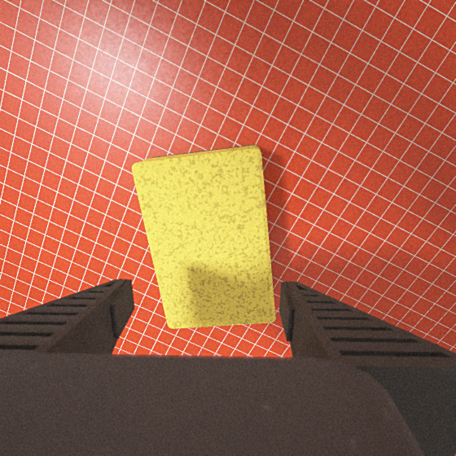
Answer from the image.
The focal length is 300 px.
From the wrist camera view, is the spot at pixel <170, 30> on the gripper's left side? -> Yes.
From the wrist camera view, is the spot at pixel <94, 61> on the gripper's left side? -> Yes.
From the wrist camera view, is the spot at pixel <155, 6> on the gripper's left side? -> Yes.
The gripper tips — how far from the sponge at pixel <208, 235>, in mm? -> 43mm.
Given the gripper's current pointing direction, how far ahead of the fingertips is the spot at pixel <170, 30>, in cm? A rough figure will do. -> 7cm.
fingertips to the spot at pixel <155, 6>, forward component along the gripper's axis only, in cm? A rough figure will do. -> 7cm.
